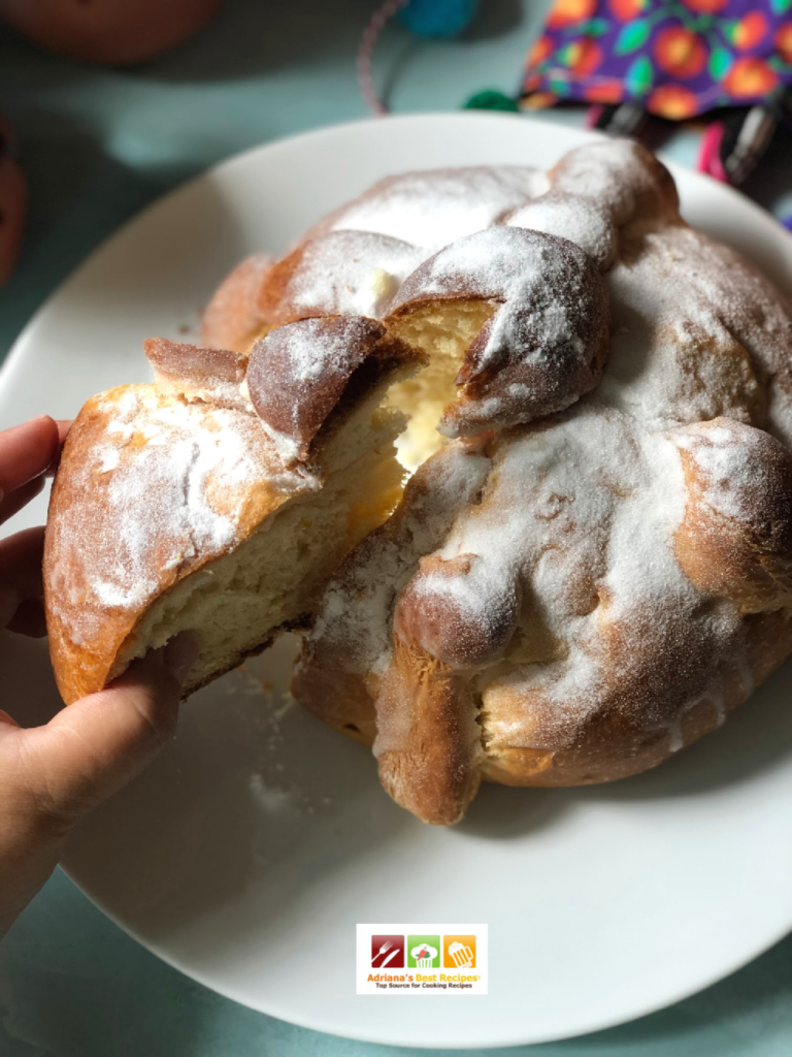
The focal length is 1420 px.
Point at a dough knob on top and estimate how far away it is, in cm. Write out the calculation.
Pixel: (508, 324)
Edges: (398, 295), (605, 352)
Size in pixels = √((605 - 398)² + (352 - 295)²) = 215 px
True size ≈ 5.5 cm
Depth = focal length · true size / size in pixels = 1420 · 5.5 / 215 = 36.3 cm
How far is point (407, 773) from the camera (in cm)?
39.5
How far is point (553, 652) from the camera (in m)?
0.38
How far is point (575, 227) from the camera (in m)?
0.39
